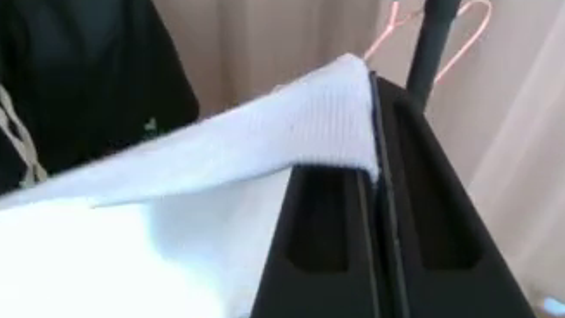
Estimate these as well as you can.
Is the spot at pixel column 496, row 161 or is the spot at pixel column 548, row 260 the farther one from the camera?
(A) the spot at pixel column 548, row 260 (B) the spot at pixel column 496, row 161
A
Compare the depth of the spot at pixel column 166, row 19 and the spot at pixel column 546, row 303; which is closer to the camera?
(A) the spot at pixel column 546, row 303 (B) the spot at pixel column 166, row 19
B
What distance separates the spot at pixel column 116, row 90 from the camera?
(A) 0.298 m (B) 0.675 m (C) 0.448 m (D) 0.198 m
B
Compute the depth of the spot at pixel column 130, row 31 in camera coordinates.
(A) 0.634 m (B) 0.373 m
A
Report the depth value at the spot at pixel column 548, row 2.
(A) 0.385 m (B) 0.756 m
B
